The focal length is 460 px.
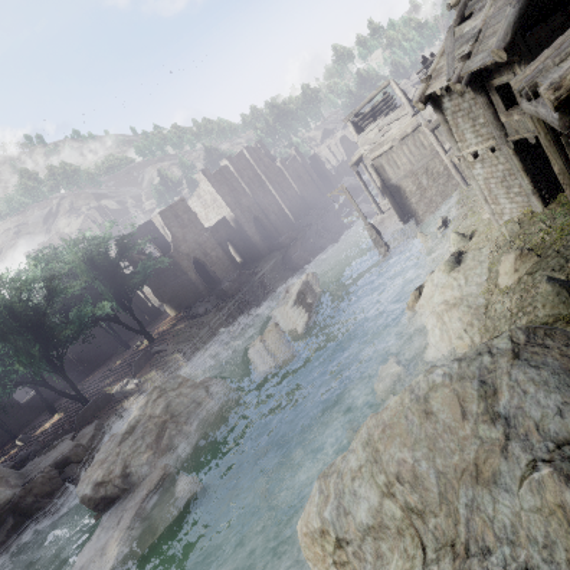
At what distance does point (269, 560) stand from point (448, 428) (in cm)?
946

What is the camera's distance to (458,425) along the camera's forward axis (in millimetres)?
7212

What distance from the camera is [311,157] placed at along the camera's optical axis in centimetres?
7365

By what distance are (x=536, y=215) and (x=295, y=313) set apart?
18.3 metres

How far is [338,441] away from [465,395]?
9970mm

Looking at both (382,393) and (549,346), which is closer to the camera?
(549,346)

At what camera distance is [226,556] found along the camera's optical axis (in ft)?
52.0

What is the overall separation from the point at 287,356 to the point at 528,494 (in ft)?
73.2

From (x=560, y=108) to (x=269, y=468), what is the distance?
54.3 ft

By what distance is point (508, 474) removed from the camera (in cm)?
609

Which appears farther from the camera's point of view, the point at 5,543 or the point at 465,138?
the point at 5,543

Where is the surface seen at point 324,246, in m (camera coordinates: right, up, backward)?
(4.39, 4.27, -48.63)

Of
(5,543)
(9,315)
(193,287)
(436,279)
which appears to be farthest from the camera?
(193,287)

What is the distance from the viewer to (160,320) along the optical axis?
5614cm

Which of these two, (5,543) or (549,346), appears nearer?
(549,346)

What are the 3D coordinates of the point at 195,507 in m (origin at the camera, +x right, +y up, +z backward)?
(-3.25, -8.36, -19.98)

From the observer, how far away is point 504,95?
1429 centimetres

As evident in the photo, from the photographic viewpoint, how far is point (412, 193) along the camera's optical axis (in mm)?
32839

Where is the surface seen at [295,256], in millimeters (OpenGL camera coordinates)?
(1462, 3421, -51939)

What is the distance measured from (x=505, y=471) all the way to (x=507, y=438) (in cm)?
55

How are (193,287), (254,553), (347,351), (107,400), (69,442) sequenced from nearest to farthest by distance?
(254,553), (347,351), (69,442), (107,400), (193,287)

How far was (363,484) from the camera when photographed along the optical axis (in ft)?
26.8

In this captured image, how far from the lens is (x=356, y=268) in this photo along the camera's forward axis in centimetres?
3438
